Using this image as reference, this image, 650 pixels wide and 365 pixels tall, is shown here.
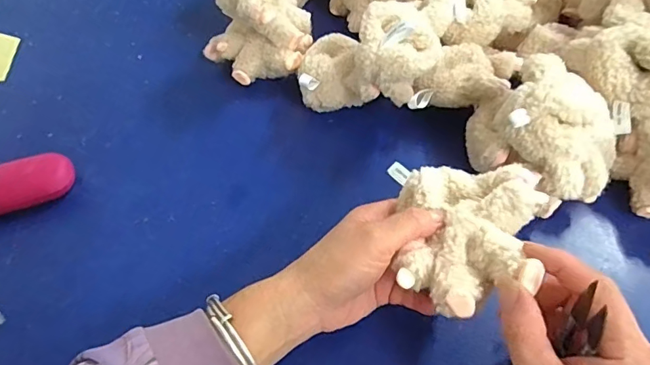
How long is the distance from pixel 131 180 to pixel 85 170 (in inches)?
2.05

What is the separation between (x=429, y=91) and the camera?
0.474 m

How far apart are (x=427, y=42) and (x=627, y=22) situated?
0.554 ft

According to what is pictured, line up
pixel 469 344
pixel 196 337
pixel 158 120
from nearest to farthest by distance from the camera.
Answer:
1. pixel 196 337
2. pixel 469 344
3. pixel 158 120

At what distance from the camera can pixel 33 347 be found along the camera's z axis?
372 mm

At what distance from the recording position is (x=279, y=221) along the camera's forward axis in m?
0.432

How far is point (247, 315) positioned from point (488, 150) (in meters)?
0.249

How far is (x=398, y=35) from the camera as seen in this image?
0.411m

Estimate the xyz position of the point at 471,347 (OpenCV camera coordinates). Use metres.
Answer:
(0.110, 0.125, 0.364)

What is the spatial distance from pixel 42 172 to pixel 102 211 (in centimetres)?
6.7

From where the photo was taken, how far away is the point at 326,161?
477 millimetres

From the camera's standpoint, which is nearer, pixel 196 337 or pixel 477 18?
pixel 196 337

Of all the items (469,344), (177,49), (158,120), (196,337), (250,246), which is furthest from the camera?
(177,49)

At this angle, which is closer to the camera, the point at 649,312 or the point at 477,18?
the point at 649,312

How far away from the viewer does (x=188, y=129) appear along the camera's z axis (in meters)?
0.514

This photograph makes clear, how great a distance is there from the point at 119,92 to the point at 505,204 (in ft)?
1.458

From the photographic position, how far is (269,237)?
0.422 m

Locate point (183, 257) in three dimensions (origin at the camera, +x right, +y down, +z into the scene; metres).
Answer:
(-0.127, 0.067, 0.413)

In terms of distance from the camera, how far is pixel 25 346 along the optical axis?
1.222ft

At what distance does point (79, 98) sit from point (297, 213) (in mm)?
309

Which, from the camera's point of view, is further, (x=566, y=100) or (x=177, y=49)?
(x=177, y=49)

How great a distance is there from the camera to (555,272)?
0.274 m

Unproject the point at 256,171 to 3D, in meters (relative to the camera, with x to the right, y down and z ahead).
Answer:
(-0.070, -0.012, 0.471)
